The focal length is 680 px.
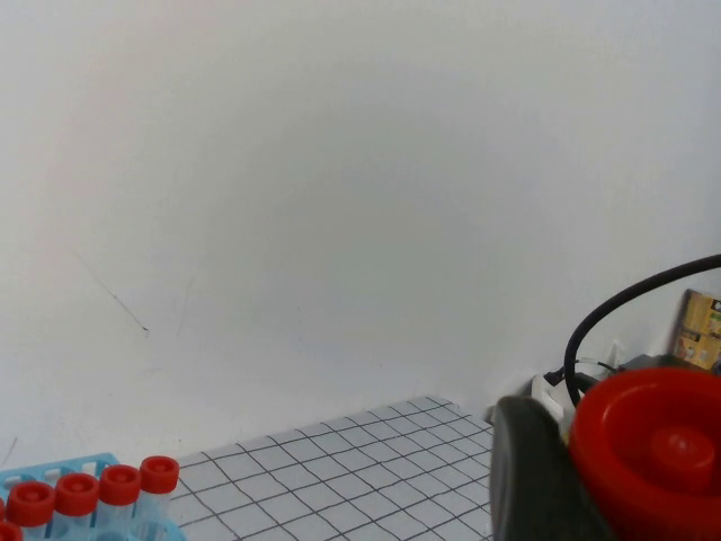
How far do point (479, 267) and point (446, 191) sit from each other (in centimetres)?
15.7

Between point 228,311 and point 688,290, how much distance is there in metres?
1.040

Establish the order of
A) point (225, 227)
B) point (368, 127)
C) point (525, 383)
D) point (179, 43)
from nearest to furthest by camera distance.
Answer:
point (179, 43) → point (225, 227) → point (368, 127) → point (525, 383)

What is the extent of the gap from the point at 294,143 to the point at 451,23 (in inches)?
9.43

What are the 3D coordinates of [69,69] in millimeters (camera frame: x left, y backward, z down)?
(220, -518, -156)

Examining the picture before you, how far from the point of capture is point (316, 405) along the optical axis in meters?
0.862

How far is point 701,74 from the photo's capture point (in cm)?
122.6

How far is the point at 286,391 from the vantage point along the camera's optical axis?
816 millimetres

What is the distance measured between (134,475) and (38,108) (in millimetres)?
279

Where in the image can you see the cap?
(658, 451)

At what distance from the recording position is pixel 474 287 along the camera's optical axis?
0.992 metres

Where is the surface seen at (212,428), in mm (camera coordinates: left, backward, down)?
(165, -754, 166)

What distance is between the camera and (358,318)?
85.4 cm

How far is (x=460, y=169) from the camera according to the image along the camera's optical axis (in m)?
0.872

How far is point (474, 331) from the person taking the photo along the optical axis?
1032 millimetres

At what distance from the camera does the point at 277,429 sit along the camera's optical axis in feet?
2.716

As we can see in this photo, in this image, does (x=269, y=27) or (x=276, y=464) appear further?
(x=276, y=464)

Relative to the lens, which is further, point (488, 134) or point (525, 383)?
point (525, 383)
